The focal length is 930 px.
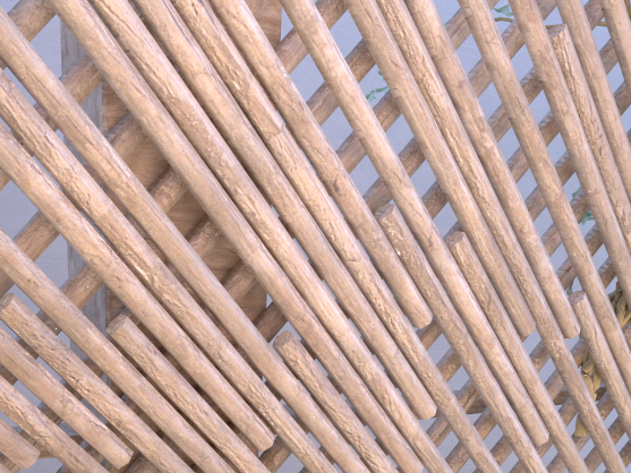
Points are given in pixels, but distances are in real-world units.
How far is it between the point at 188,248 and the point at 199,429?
0.24m

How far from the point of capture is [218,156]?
125cm

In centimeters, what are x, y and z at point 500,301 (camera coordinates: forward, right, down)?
(157, 30, 10)

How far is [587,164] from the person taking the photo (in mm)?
1643

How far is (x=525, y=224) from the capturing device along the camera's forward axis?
5.17 feet

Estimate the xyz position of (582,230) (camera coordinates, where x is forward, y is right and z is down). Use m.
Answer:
(3.62, 0.98, -0.02)

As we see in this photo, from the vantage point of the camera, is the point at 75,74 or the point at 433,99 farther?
the point at 433,99

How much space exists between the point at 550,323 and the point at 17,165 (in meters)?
0.92

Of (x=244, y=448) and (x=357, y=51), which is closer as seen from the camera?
(x=244, y=448)

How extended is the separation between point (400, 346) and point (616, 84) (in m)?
2.42

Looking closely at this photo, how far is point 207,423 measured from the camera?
4.16 ft

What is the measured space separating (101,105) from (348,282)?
39 centimetres

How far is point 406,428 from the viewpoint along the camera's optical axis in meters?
1.48

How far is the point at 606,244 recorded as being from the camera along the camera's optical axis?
5.67ft

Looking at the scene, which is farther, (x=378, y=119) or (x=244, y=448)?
(x=378, y=119)

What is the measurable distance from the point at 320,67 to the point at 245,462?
0.52m

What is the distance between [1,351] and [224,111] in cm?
39

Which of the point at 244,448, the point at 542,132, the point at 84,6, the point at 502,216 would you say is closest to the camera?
the point at 84,6

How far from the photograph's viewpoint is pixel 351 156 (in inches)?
56.7

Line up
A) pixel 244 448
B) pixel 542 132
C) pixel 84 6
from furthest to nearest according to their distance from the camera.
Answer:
pixel 542 132 → pixel 244 448 → pixel 84 6

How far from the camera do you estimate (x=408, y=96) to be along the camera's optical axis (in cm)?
141

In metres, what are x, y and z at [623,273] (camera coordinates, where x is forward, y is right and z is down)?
(1.75, 0.55, 0.06)

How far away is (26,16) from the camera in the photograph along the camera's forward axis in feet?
3.84
